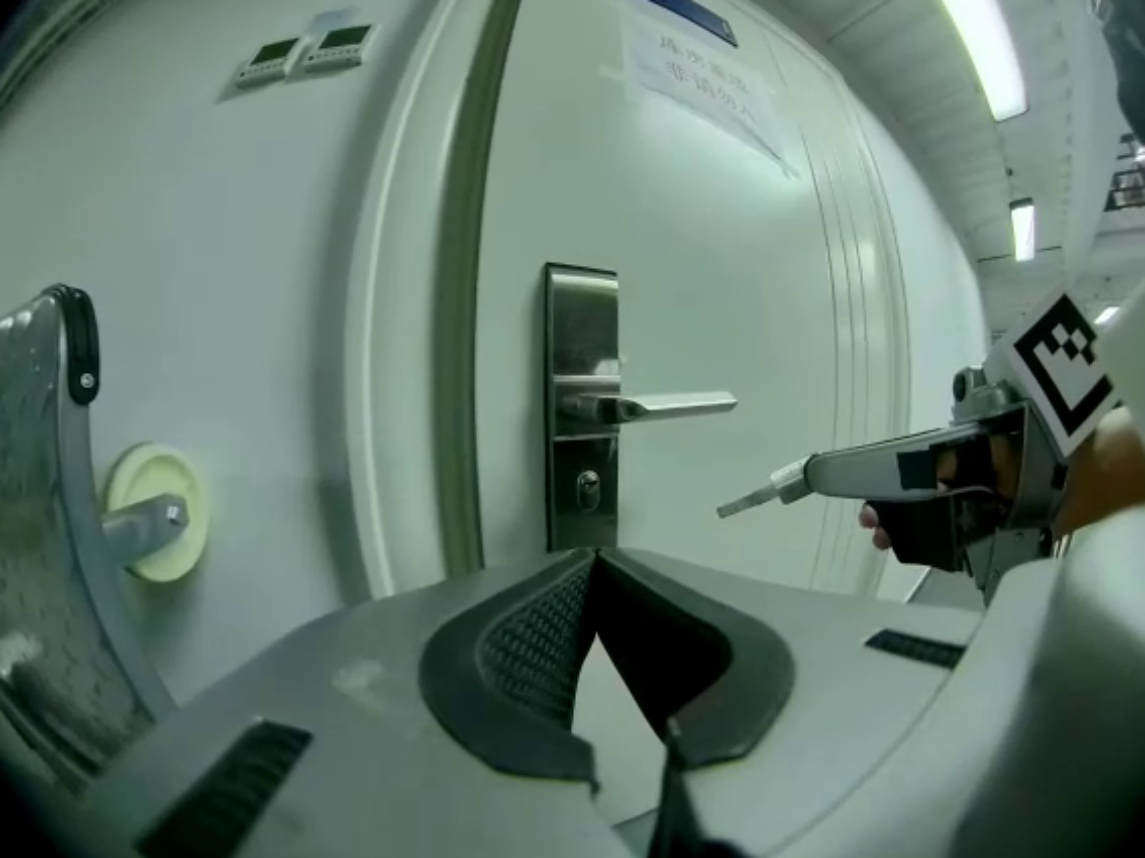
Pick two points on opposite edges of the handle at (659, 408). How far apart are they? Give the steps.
Actual size ≈ 15.1 cm
Opposite edges: (562, 410), (734, 407)
Size in the image = √((734 - 562)² + (410 - 407)²) = 172 px
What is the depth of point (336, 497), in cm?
22.4
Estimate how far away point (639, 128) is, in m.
0.29
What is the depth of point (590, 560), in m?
0.10
